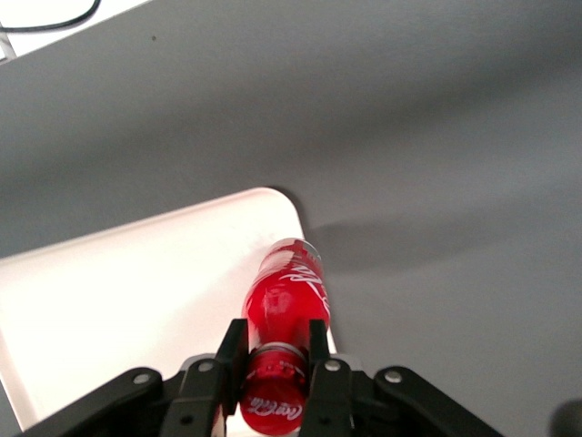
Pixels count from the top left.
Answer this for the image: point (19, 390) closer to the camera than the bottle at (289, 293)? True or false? False.
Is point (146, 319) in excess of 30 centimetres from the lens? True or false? True.
